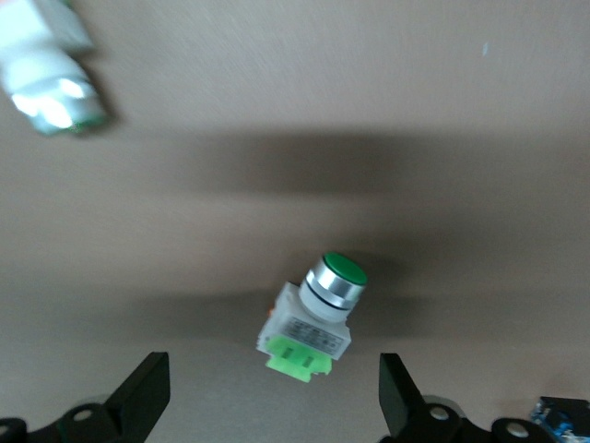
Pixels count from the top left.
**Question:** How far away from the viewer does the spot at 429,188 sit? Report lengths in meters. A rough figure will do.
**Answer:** 0.18 m

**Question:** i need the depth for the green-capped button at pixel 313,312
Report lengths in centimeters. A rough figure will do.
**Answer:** 18 cm

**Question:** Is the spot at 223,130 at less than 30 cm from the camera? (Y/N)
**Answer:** Y

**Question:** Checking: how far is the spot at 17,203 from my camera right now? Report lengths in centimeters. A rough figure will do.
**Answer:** 18 cm

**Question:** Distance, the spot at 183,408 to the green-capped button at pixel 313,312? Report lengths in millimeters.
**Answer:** 120 mm

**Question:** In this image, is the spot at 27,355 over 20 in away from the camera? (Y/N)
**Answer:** N

